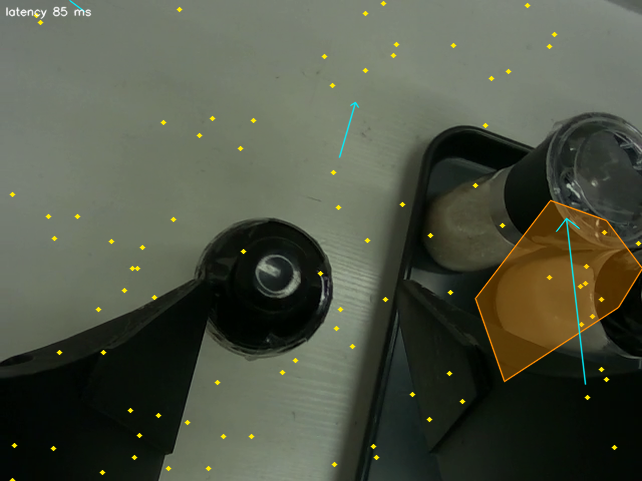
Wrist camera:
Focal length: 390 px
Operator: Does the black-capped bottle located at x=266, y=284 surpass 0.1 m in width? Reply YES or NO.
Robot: NO.
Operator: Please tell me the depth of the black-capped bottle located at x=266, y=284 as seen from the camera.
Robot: 0.151 m.
